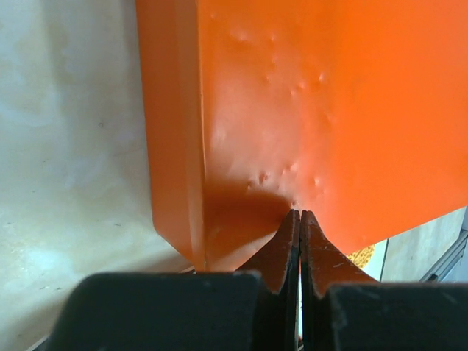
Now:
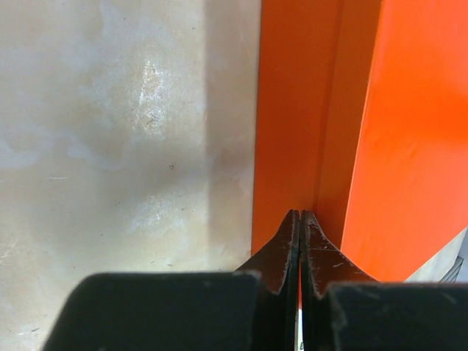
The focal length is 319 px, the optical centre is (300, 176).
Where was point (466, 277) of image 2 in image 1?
out of view
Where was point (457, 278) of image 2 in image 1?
[464, 253]
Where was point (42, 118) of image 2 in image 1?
out of view
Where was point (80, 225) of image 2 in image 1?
[7, 182]
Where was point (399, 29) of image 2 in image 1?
out of view
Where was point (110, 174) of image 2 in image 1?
[32, 132]
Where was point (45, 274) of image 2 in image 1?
out of view
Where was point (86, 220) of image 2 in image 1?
[13, 177]
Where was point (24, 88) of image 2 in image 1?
out of view
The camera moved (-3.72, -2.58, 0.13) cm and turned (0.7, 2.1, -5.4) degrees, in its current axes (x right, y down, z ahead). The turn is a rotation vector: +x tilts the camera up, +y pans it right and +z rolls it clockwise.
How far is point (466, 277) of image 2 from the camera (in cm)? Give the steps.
Match in image 1: out of view, so can't triangulate
Estimated depth ≈ 83.9 cm
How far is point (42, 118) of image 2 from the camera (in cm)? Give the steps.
Match in image 1: out of view, so can't triangulate
Estimated depth ≈ 10.0 cm
